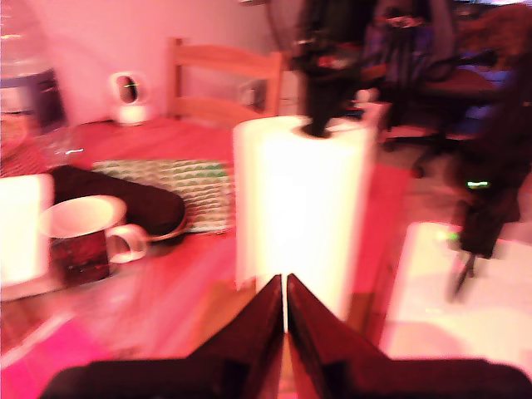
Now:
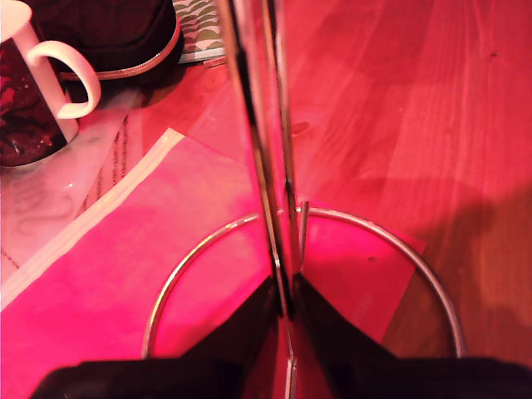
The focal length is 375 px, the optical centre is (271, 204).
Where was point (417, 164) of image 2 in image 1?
hidden
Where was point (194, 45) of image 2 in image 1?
[193, 224]
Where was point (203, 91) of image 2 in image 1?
[192, 252]
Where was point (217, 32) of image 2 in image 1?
[207, 217]
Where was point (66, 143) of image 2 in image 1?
[109, 275]
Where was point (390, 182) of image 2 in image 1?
hidden
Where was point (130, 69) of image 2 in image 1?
[154, 238]
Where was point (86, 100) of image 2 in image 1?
[126, 251]
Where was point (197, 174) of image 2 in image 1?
[178, 303]
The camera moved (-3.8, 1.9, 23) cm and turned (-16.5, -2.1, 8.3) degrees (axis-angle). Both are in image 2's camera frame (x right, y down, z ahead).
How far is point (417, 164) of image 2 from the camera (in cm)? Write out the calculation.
Same point in image 1: hidden, so can't triangulate
Estimated depth ≈ 22.4 cm
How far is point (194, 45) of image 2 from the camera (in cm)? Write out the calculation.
Same point in image 1: (193, 224)
Lens distortion: small
With the camera's turn undone = (193, 224) rotated by (16.5, 2.1, -8.3) degrees = (202, 125)
Disparity in y = 125 - 45 = 80 px
Pixels from centre = 125 - 204 = -79 px
Depth = (focal length * move down - pixels from centre * move ahead) / disparity = (375 * 1.9 - (-79) * 23) / 80 = (712.5 - (-1817)) / 80 = 2529.5 / 80 = 31.6 cm
